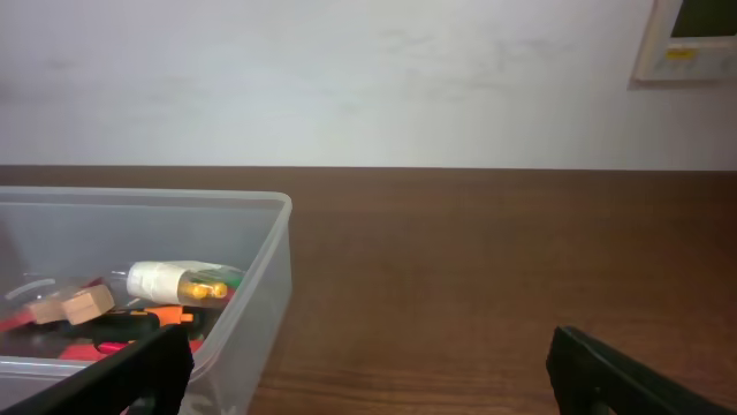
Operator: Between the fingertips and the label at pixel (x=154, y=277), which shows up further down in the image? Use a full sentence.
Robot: In the image, the fingertips appear further down.
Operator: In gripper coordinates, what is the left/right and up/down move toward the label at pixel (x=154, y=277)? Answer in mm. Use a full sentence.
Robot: In the gripper frame, pointing the fingers straight at the label at pixel (x=154, y=277) calls for a shift of 170 millimetres left and 104 millimetres down.
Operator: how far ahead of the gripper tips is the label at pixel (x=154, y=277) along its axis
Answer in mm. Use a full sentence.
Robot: Measured along the approach axis, the fingertips are short of the label at pixel (x=154, y=277) by 174 millimetres.
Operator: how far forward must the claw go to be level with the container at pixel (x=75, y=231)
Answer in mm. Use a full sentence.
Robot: To be level with the container, the gripper must still advance 247 millimetres.
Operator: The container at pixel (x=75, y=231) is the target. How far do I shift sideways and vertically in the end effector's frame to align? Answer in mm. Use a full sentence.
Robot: The in-plane displacement from the gripper axis to the container at pixel (x=75, y=231) amounts to 286 millimetres left and 102 millimetres down.
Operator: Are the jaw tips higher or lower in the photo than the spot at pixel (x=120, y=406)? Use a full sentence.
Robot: In the photo, the jaw tips appear higher than the spot at pixel (x=120, y=406).
